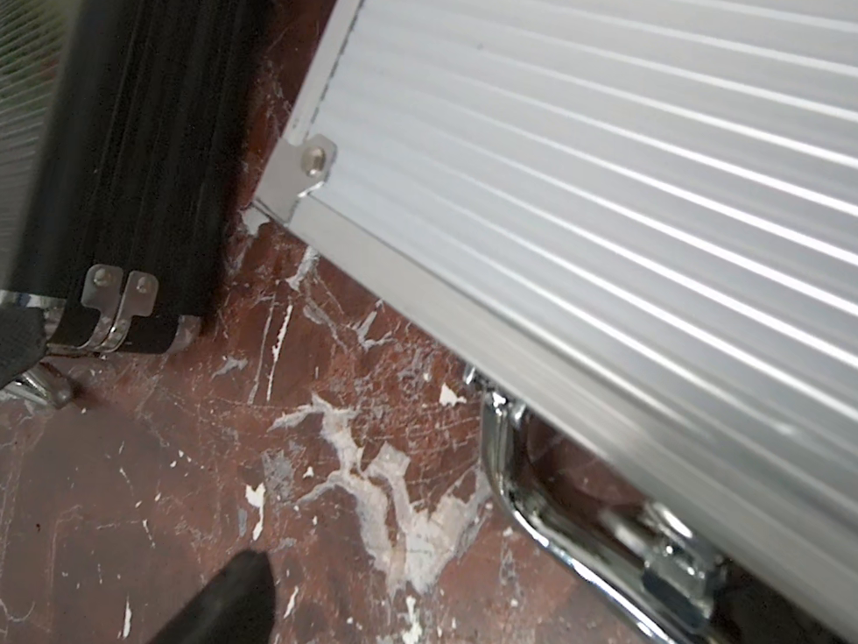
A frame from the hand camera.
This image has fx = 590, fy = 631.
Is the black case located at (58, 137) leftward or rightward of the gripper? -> left
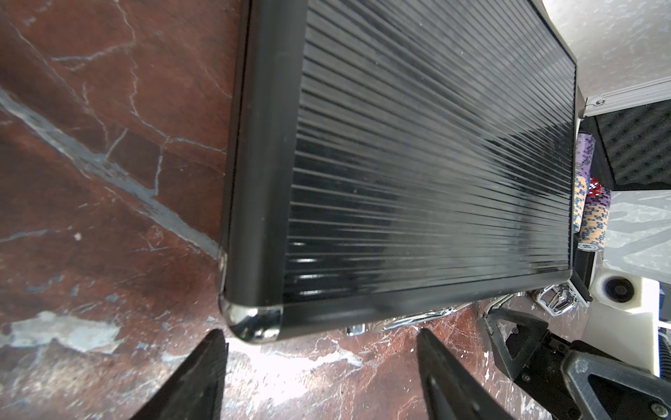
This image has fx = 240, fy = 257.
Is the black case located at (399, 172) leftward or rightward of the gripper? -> right
